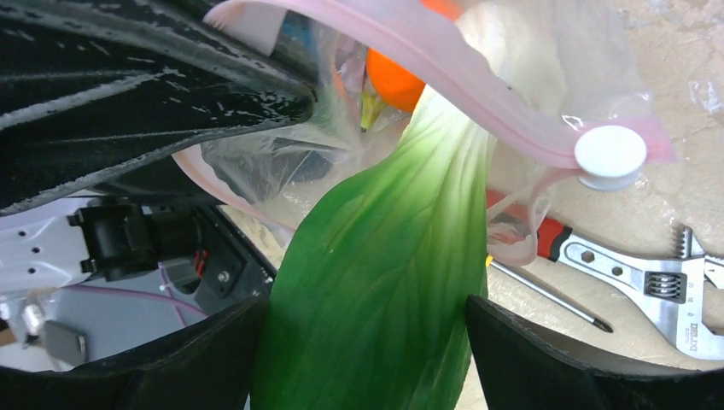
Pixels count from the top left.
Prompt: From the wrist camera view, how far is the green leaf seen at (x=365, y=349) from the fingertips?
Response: 30 mm.

